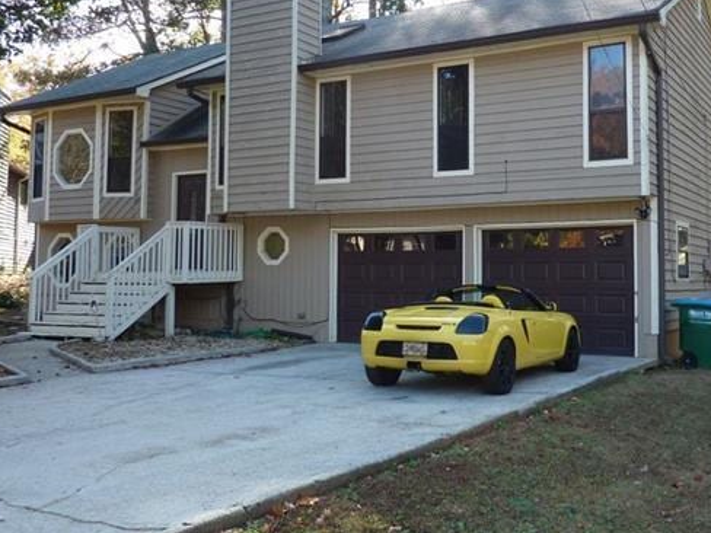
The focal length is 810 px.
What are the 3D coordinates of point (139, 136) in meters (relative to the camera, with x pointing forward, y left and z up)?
(17.94, 4.74, 2.87)

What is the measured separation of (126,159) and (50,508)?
13.9m

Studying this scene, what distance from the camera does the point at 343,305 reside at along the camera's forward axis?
15017 millimetres

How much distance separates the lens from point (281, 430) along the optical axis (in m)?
7.26

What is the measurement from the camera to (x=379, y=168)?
46.7 ft

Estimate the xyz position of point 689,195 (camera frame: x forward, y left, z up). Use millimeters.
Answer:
(14759, -6215, 1311)

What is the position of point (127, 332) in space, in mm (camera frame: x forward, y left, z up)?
(14539, 3973, -1140)

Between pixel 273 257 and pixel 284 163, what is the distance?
7.23ft

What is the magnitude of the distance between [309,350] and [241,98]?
4846 millimetres

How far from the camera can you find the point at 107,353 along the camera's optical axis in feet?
40.9

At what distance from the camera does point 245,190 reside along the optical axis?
48.5ft

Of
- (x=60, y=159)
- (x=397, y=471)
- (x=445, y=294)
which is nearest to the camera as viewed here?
(x=397, y=471)

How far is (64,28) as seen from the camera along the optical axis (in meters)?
28.6

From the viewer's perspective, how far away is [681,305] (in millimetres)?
12098

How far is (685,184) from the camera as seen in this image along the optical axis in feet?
47.3

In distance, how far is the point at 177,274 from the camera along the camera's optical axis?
14729 mm

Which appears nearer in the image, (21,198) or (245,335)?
(245,335)

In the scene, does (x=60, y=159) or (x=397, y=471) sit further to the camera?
(x=60, y=159)

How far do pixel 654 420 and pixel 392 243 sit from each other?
23.9 feet

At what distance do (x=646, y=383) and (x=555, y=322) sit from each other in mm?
1308

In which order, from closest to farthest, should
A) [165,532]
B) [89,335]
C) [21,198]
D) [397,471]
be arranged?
1. [165,532]
2. [397,471]
3. [89,335]
4. [21,198]

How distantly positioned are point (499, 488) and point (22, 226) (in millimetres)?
30727

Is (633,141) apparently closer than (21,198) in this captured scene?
Yes
